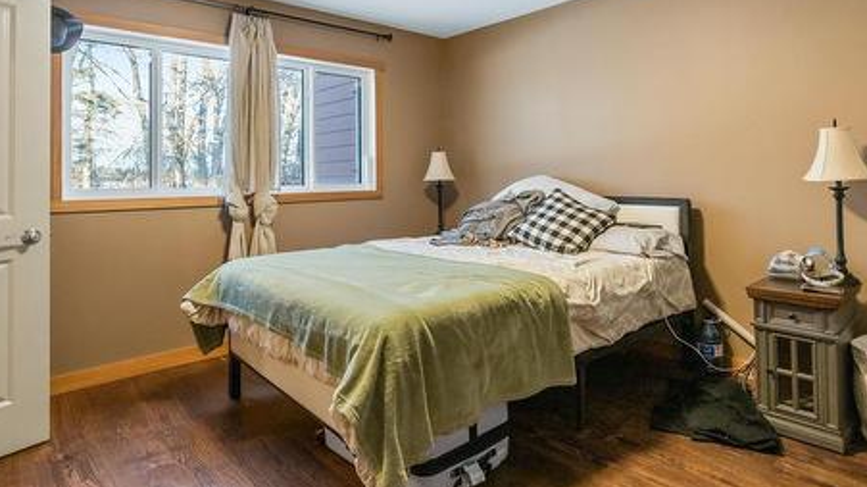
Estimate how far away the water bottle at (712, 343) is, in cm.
301.6
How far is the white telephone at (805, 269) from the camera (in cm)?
248.2
